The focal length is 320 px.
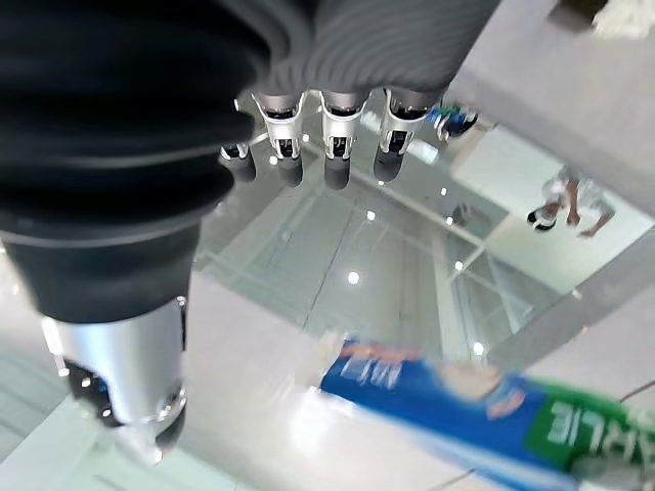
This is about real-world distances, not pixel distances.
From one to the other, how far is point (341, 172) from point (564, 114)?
0.480 meters

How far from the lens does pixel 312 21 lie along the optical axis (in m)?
0.066

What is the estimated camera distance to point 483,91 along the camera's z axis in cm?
48.3

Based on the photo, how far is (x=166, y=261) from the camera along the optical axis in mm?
65

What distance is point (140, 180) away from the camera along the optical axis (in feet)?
0.177

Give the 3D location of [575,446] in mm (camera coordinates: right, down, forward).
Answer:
(81, 58, 98)

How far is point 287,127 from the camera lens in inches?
6.25

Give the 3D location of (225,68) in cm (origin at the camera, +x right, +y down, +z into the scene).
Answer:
(-1.5, -3.4, 5.7)

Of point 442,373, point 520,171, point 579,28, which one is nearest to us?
point 442,373

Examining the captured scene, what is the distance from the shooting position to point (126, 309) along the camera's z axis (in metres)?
0.063

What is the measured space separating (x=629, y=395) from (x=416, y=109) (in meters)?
0.774

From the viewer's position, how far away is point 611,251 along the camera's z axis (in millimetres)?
539

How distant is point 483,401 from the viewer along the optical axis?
0.393 ft

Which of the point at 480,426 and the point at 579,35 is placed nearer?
the point at 480,426

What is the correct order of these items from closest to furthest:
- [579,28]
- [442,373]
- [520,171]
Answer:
[442,373] → [579,28] → [520,171]

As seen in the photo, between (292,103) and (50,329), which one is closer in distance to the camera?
(50,329)

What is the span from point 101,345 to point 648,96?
0.659 metres

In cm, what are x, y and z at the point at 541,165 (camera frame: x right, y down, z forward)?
(36.2, -14.7, 50.9)

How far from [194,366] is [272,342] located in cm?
28.3

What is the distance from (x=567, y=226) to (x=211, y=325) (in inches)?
30.93

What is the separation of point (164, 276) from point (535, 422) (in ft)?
0.405

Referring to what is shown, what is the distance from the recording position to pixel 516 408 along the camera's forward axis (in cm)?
11.4
